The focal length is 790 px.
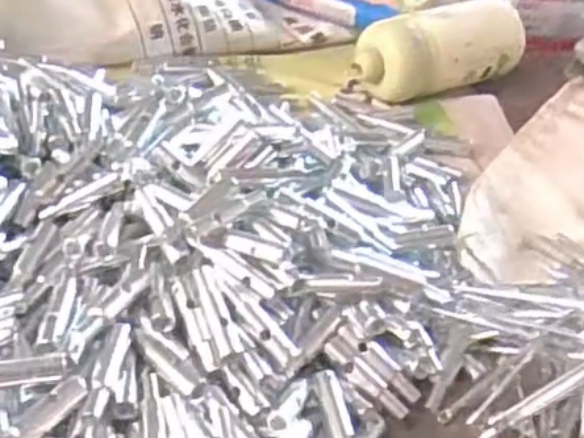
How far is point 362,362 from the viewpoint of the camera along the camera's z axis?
0.402 meters

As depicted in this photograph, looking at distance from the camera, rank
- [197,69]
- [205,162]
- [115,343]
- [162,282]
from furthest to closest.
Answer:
[197,69]
[205,162]
[162,282]
[115,343]

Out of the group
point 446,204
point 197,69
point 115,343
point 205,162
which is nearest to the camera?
point 115,343

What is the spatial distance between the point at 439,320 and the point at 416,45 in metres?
0.266

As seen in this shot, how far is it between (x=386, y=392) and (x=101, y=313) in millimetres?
143

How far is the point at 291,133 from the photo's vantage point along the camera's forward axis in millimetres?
468

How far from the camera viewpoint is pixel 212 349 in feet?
1.217

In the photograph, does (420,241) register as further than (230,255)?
Yes

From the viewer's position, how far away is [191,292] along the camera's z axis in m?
0.388

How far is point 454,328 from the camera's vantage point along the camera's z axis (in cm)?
43.4

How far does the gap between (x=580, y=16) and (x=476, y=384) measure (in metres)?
0.444

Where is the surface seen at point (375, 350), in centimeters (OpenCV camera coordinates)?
(4.2, 6.6, 40.6)

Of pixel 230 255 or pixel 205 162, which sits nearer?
pixel 230 255

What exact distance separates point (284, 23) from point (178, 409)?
451mm

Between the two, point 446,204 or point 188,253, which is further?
point 446,204

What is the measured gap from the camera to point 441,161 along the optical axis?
23.11 inches

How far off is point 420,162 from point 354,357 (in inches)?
8.66

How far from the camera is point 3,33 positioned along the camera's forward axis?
0.622 meters

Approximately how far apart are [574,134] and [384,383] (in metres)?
0.350

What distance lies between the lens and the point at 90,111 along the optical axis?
0.498 m

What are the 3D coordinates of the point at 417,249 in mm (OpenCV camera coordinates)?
(74, 18, 475)

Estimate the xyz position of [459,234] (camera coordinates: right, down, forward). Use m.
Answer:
(0.103, 0.010, 0.494)

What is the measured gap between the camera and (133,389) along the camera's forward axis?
35.8 centimetres
